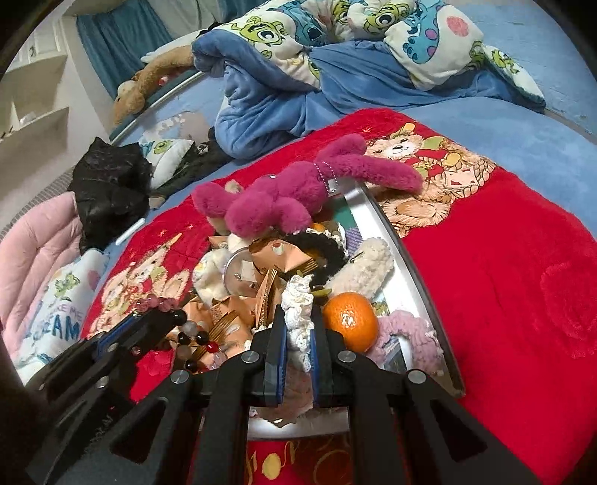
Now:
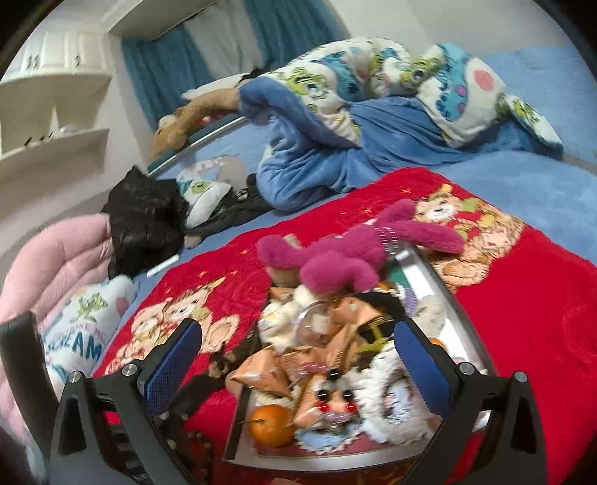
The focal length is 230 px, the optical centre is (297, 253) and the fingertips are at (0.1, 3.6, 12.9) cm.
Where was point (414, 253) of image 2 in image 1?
[363, 192]
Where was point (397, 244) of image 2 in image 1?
[337, 180]
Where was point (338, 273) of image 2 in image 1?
[262, 213]
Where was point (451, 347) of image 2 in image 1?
[397, 299]
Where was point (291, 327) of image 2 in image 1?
[220, 276]
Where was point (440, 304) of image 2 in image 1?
[382, 249]
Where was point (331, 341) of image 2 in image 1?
[259, 290]
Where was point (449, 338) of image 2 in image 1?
[396, 288]
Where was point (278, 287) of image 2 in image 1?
[219, 236]
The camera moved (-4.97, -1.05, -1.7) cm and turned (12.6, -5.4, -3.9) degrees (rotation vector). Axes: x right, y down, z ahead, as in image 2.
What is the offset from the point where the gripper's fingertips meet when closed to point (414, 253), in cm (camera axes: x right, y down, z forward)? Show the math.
Same point in image 1: (363, 192)
Lens distortion: too large to triangulate
Depth by eye ≈ 27.8 cm
Right of the camera ≈ 15.6 cm
Down from the camera ≈ 0.1 cm
Offset = (right, down, depth) - fingertips = (15.6, 0.1, 27.8) - (0.1, 3.6, 12.9) = (15.5, -3.5, 14.9) cm
Would closing now pinch that exact spot? no
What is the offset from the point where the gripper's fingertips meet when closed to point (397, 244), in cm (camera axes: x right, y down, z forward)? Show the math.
Same point in image 1: (337, 180)
Lens distortion: too large to triangulate
Depth by eye ≈ 25.8 cm
Right of the camera ≈ 12.0 cm
Down from the camera ≈ -1.1 cm
Offset = (right, down, depth) - fingertips = (12.0, -1.1, 25.8) - (0.1, 3.6, 12.9) = (11.9, -4.7, 12.9) cm
Would closing now pinch that exact spot? no
